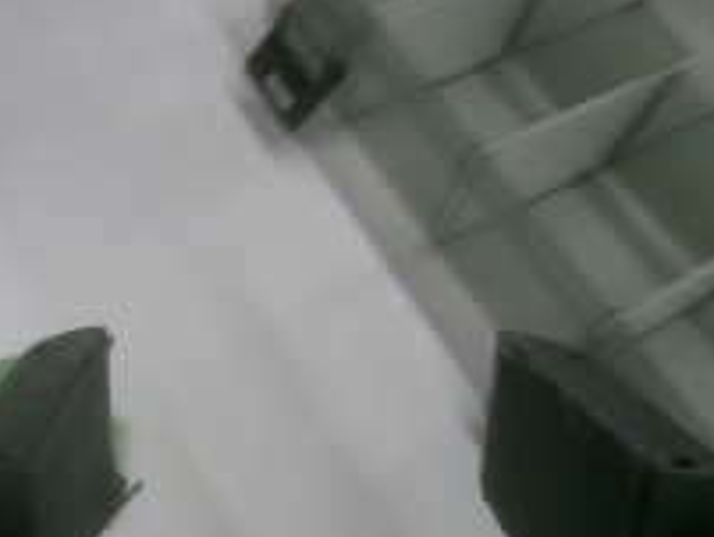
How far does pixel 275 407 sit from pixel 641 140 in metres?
0.13

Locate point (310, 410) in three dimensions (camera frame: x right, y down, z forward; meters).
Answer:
(-0.012, 0.035, 0.189)

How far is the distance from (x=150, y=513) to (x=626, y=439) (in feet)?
0.40

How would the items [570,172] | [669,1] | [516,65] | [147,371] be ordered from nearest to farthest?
[147,371]
[570,172]
[516,65]
[669,1]

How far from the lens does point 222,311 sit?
19.7cm

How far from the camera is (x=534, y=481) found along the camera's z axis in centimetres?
9.2

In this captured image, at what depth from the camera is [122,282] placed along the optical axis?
19.5cm

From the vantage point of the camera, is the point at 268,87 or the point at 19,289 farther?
the point at 268,87

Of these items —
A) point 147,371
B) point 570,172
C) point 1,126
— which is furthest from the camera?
point 570,172

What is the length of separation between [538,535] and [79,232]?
0.15 metres

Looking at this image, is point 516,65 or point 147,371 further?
point 516,65

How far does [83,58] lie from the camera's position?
228 millimetres

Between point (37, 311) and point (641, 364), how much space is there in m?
0.14

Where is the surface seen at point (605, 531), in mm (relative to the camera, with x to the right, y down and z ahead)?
(24, 26, 78)

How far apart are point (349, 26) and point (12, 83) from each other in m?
0.10

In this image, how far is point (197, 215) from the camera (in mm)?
209

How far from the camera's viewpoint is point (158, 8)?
0.798 ft

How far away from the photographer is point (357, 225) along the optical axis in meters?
0.22

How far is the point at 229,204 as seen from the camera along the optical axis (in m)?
0.21

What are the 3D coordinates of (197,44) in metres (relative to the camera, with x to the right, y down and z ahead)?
(-0.050, -0.069, 0.239)

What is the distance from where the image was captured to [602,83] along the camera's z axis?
0.24m

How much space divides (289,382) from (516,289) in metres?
0.06
